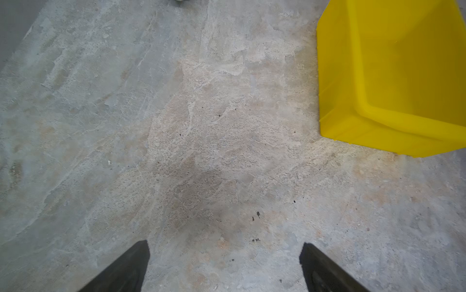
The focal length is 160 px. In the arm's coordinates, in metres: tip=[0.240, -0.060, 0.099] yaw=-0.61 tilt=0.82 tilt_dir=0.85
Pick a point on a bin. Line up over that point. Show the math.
Bin: pixel (392, 47)
Where the gripper would land: (216, 231)
Offset right in the picture ≈ 0.317 m
Offset up in the picture ≈ 0.283 m
Picture right, in the arm's axes = (cos(yaw), sin(yaw)) = (cos(-0.61), sin(-0.61)) = (0.820, -0.573)
Picture up, in the arm's axes = (-sin(yaw), cos(yaw)) = (0.573, 0.820)
Move = offset right × picture right + offset up × picture up = 0.317 × (0.820, -0.573) + 0.283 × (0.573, 0.820) = (0.422, 0.050) m
Goal = tip + move = (0.240, -0.060) + (0.422, 0.050) = (0.662, -0.010) m
Length of the move = √(0.422² + 0.050²) = 0.425 m
Lined up before moving (within 0.02 m)? 0.425 ≥ 0.02, so no
